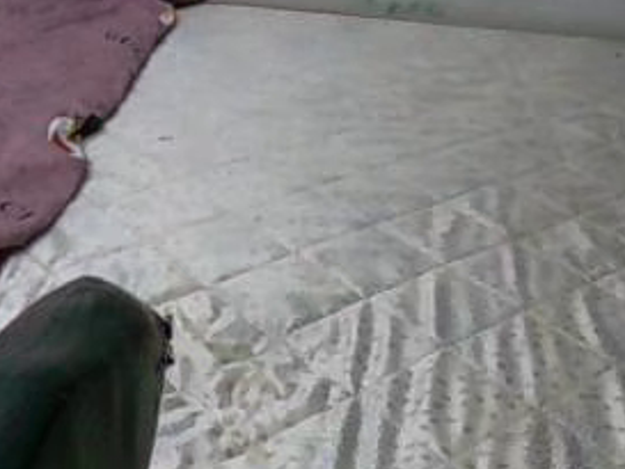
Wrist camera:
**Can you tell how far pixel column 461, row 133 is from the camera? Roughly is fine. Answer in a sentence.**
The camera's distance to pixel column 461, row 133 comes out to 113 cm.

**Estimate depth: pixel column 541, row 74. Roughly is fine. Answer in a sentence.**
In this image, the depth of pixel column 541, row 74 is roughly 131 cm.

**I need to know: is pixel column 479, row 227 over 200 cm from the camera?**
nope

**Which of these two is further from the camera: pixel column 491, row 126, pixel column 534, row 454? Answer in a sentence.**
Of pixel column 491, row 126 and pixel column 534, row 454, the more remote from the camera is pixel column 491, row 126.

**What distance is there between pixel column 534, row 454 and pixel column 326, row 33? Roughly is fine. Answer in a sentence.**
As the crow flies, pixel column 534, row 454 to pixel column 326, row 33 is 92 cm.

